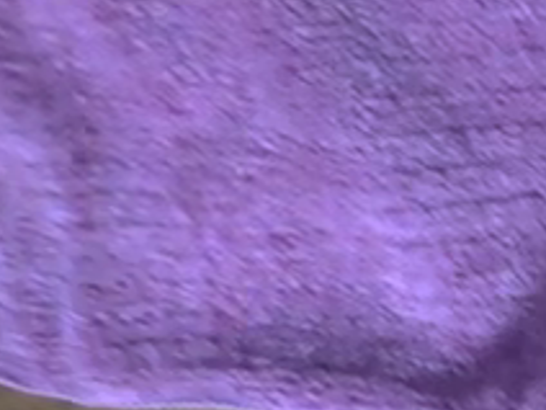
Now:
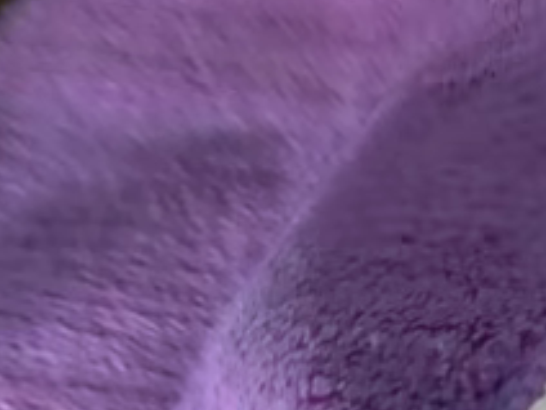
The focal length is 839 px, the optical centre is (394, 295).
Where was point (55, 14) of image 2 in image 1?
out of view
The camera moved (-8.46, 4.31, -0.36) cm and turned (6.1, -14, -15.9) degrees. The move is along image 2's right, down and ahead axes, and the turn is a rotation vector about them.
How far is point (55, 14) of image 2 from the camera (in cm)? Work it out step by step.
Same point in image 1: out of view, so can't triangulate
Depth by eye ≈ 26.8 cm
